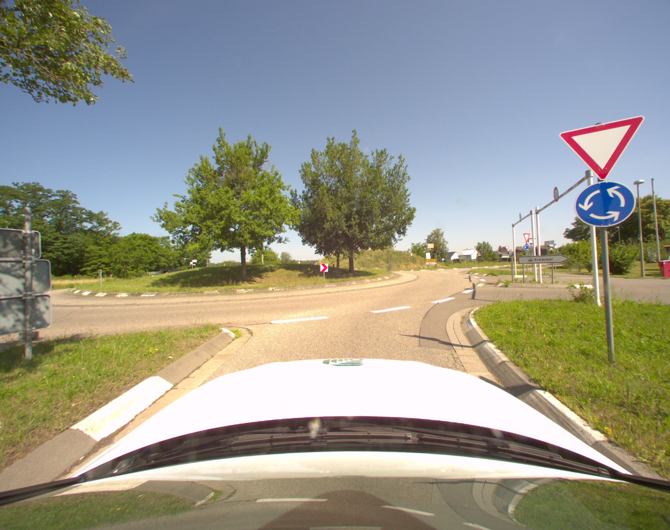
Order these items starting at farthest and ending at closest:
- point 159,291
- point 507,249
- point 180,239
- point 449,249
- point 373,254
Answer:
point 449,249, point 373,254, point 507,249, point 180,239, point 159,291

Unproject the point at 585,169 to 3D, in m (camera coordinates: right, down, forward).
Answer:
(3.36, -1.27, 3.43)

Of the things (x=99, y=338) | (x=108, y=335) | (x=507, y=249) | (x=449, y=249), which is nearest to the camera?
(x=99, y=338)

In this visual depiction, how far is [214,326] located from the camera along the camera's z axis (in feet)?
18.1

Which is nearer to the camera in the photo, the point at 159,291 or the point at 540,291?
the point at 540,291

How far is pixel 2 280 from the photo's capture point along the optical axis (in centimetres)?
341

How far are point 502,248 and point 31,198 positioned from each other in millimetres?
94989

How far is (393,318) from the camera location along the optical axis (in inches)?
261

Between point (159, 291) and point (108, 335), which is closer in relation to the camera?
point (108, 335)

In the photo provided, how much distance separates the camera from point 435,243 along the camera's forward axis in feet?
117

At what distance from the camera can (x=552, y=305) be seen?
23.0 feet

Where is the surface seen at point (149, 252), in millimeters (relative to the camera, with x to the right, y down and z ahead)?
(-34107, -1944, 45015)

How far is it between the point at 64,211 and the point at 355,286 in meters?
84.1

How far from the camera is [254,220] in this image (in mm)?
14559

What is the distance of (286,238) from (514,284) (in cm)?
1351

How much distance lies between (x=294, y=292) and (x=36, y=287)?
28.3 ft

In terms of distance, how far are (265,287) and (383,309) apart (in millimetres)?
7323

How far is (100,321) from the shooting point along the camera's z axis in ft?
24.4

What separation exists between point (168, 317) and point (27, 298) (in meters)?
4.12

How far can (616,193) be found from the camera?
3.30 meters

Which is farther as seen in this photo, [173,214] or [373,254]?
[373,254]

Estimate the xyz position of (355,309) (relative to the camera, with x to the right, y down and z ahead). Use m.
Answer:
(0.49, 1.45, 7.94)

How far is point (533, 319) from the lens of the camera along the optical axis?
5.76m
